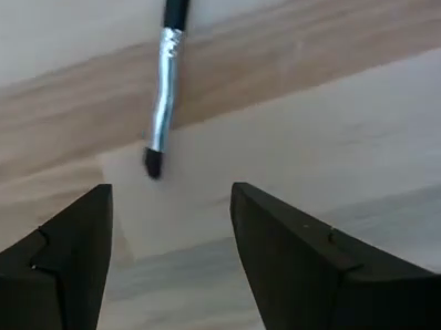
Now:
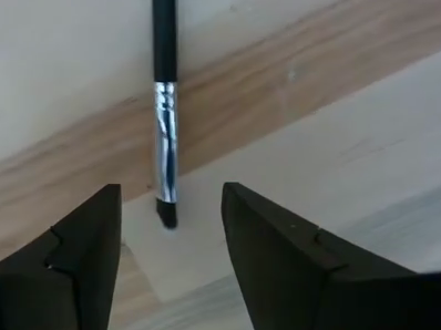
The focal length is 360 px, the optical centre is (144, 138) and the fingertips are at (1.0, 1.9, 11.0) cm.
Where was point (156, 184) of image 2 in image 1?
[147, 133]
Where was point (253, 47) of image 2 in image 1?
[265, 11]
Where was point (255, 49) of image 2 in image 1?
[267, 13]
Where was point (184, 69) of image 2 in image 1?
[193, 23]
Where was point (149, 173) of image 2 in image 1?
[142, 122]
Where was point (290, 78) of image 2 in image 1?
[297, 48]
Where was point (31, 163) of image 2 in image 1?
[33, 94]
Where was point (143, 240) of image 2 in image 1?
[126, 189]
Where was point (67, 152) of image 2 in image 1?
[68, 88]
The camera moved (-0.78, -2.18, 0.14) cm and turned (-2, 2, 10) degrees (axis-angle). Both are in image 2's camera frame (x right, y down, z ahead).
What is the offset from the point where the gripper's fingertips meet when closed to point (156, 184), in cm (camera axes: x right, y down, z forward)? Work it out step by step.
Same point in image 1: (147, 133)
Lens distortion: small
Without the rotation = (147, 133) rotated by (2, -2, -10) degrees = (132, 121)
Shift in y = 121 − 184 = -63 px
Pixels from centre = 121 − 138 = -17 px
Depth = (focal length × move down − pixels from centre × move ahead) / shift = (360 × (-2.18) − (-17) × 0.14) / (-63) = (-784.8 − (-2.38)) / (-63) = -782.42 / (-63) = 12.4 cm
Right of the camera = (x − centre x) × depth / focal length = (156 − 144) × 12.4 / 360 = 0.4 cm
Down from the camera = (y − centre y) × depth / focal length = (184 − 138) × 12.4 / 360 = 1.6 cm
From the fingertips = (right, down, depth) − fingertips = (0.4, 1.6, 12.4) − (1.0, 1.9, 11.0) = (-0.6, -0.3, 1.4) cm
Between the fingers? maybe
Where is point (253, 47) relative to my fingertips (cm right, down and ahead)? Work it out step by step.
Same point in image 1: (265, 11)
Lens distortion: small
Without the rotation = (265, 11) rotated by (2, -2, -10) degrees = (228, -20)
Shift in y = -20 − 47 = -67 px
Pixels from centre = -20 − 138 = -158 px
Depth = (focal length × move down − pixels from centre × move ahead) / shift = (360 × (-2.18) − (-158) × 0.14) / (-67) = (-784.8 − (-22.12)) / (-67) = -762.68 / (-67) = 11.4 cm
Right of the camera = (x − centre x) × depth / focal length = (253 − 144) × 11.4 / 360 = 3.5 cm
Down from the camera = (y − centre y) × depth / focal length = (47 − 138) × 11.4 / 360 = -2.9 cm
From the fingertips = (right, down, depth) − fingertips = (3.5, -2.9, 11.4) − (1.0, 1.9, 11.0) = (2.5, -4.8, 0.4) cm
Between the fingers? no
